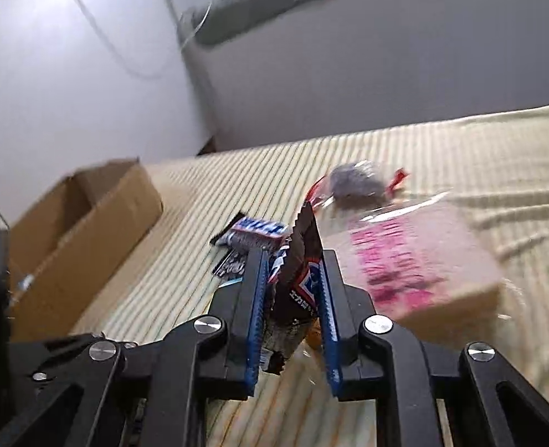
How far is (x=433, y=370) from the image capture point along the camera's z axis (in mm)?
68

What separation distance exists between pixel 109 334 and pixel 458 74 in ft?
2.54

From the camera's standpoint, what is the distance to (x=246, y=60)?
745mm

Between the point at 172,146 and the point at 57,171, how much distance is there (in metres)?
0.31

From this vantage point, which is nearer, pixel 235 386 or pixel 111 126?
pixel 235 386

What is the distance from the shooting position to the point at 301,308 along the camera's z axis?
0.11 m

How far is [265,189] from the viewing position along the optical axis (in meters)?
0.33

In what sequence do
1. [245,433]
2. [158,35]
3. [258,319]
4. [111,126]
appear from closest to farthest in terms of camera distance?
1. [258,319]
2. [245,433]
3. [111,126]
4. [158,35]

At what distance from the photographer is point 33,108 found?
0.41m

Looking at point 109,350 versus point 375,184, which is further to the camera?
point 375,184

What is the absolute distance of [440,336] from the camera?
6.08 inches

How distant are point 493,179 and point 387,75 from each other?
1.759 feet

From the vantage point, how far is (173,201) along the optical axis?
14.80 inches

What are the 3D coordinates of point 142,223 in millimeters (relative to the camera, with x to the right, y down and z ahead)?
(-136, 3, 334)

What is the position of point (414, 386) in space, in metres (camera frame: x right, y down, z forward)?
(0.027, 0.034, 0.060)

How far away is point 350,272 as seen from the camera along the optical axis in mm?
175

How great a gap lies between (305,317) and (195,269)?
0.595ft

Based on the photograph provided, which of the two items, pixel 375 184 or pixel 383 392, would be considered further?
pixel 375 184

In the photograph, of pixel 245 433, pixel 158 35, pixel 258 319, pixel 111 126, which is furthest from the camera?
pixel 158 35

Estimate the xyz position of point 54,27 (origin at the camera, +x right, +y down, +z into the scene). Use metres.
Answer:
(-0.386, -0.315, 0.423)

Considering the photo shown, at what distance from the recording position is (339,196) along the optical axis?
0.880 feet

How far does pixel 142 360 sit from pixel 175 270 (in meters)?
0.21

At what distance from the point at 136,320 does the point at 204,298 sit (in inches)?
2.33
